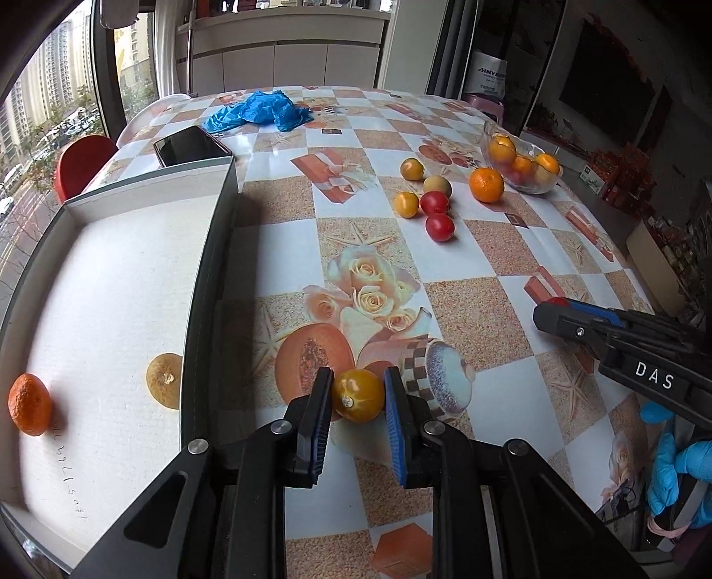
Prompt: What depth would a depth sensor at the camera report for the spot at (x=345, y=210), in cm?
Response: 20.8

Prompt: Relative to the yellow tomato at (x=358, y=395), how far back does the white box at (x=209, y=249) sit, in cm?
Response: 2.5

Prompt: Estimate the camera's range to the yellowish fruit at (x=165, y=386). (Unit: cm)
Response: 9.3

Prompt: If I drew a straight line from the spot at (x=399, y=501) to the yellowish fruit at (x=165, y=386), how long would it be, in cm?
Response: 11.7

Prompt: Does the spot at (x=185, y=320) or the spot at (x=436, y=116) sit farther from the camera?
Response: spot at (x=436, y=116)

